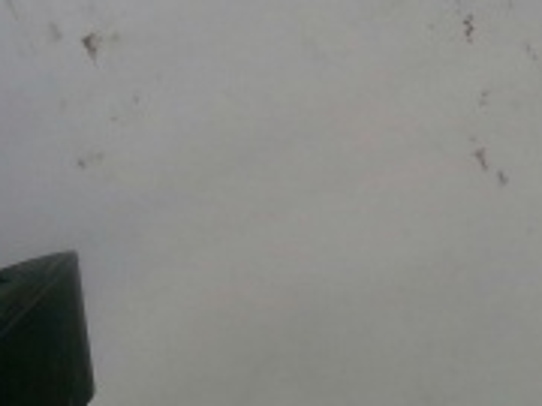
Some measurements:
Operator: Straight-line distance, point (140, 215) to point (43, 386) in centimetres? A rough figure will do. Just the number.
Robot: 16
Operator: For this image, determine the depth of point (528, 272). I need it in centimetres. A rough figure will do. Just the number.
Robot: 23
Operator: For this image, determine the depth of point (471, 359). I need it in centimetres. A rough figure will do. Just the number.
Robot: 24
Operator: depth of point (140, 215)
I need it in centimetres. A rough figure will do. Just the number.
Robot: 25
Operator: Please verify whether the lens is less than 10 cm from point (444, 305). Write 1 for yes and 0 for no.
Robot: 0
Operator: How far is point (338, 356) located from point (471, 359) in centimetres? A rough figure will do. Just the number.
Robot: 5
